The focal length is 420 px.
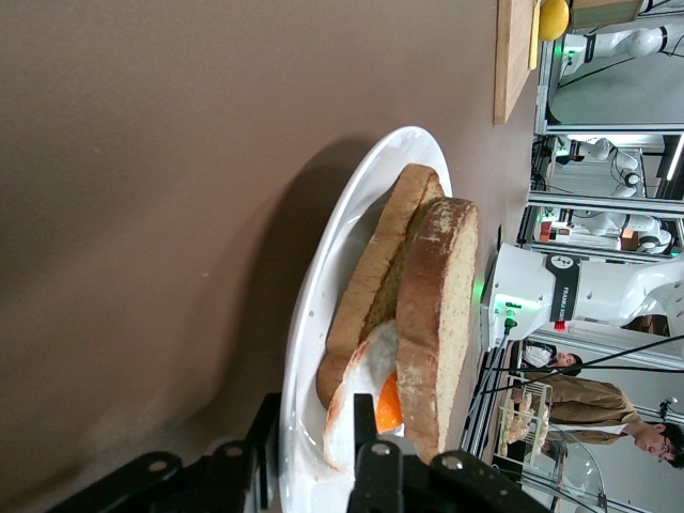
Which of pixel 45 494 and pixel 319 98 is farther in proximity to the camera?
pixel 319 98

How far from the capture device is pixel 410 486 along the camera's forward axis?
0.353 feet

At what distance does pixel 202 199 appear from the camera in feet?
0.429

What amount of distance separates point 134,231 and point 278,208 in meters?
0.064

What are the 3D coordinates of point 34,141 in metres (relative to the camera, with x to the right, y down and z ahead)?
(-0.066, -0.025, 0.087)

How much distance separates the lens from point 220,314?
14.5cm

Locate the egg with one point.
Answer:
(369, 390)

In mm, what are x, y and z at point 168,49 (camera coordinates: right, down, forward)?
(-48, -58, 112)

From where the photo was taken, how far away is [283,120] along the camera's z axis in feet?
0.532

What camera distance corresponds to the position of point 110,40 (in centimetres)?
9.8

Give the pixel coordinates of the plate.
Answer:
(321,298)

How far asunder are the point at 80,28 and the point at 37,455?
9.9cm

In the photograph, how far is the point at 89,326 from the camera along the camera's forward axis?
0.103 meters

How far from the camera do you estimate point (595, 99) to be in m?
2.076

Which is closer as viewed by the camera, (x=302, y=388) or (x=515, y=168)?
(x=302, y=388)

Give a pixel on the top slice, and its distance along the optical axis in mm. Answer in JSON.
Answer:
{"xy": [437, 309], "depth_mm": 163}

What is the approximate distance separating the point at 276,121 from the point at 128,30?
0.206 ft

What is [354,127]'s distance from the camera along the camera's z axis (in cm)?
21.5

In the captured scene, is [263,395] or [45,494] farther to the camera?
[263,395]
